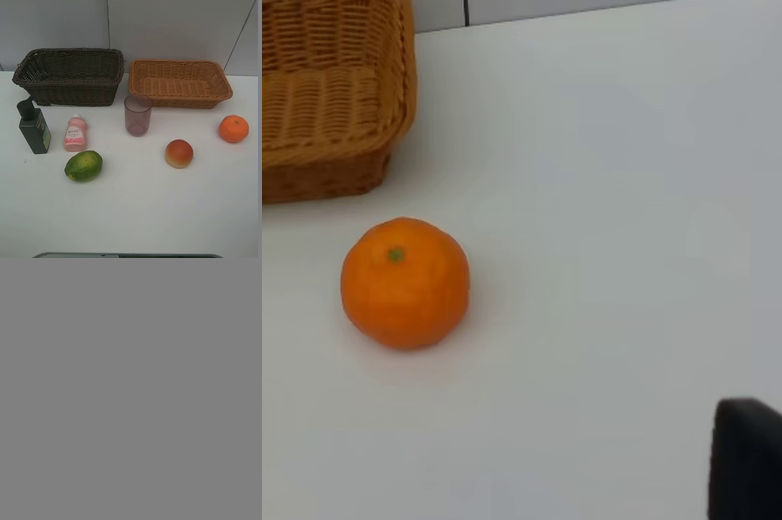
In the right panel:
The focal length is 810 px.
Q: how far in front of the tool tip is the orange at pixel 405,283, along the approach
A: Around 284mm forward.
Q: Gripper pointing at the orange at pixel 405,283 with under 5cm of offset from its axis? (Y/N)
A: N
